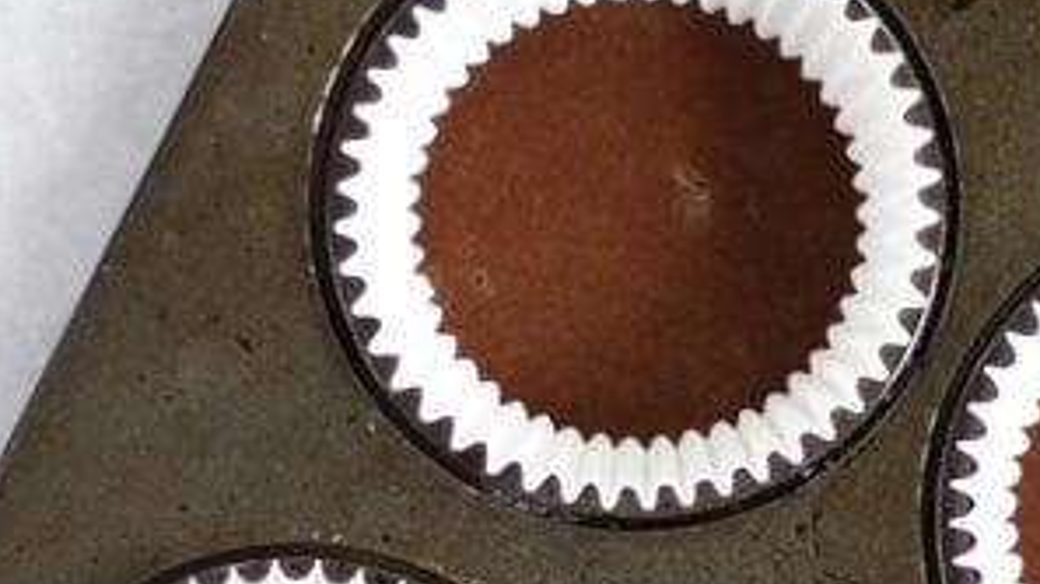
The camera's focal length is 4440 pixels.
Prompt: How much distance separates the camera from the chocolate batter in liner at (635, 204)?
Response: 49.6 centimeters

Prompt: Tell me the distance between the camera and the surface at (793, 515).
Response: 49.0 centimeters

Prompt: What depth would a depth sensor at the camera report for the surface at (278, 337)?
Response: 48.7 centimeters

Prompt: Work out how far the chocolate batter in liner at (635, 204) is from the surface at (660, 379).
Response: 2.0 centimeters

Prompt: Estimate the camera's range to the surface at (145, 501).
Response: 48.9 centimeters

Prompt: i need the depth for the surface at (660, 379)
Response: 49.7 centimeters

